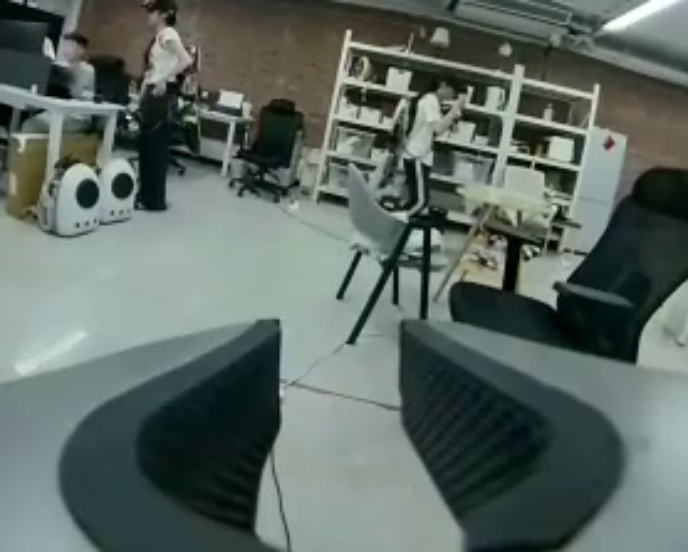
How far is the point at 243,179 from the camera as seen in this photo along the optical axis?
421.1cm

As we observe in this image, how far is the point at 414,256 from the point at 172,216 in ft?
6.685

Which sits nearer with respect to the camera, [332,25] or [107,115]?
[107,115]

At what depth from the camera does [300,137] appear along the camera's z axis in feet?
14.079

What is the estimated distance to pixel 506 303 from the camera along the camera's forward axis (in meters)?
1.423

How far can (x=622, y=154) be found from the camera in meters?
3.872

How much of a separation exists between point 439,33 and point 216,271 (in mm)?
3466

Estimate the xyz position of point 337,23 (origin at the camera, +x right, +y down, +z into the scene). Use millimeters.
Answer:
(-88, -3253, 4108)

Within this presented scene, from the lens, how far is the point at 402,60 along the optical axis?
381.3 cm

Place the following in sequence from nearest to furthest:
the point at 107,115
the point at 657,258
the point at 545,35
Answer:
1. the point at 657,258
2. the point at 107,115
3. the point at 545,35

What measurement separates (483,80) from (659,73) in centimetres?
261.0

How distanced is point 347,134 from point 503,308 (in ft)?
10.974

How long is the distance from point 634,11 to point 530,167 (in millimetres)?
2079

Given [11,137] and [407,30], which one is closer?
[11,137]

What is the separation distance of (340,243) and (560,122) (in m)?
3.202

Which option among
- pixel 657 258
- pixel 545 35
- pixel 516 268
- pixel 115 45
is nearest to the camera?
pixel 657 258

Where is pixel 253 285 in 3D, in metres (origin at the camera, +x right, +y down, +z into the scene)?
(-0.515, 0.068, 2.188)

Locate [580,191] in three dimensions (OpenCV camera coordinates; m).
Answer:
(2.892, -0.858, 4.075)

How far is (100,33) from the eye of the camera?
4.401 meters

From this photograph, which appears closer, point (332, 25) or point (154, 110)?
point (154, 110)

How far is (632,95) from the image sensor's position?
3.811 metres

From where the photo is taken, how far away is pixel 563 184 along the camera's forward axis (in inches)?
161.48

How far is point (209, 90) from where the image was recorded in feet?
15.037
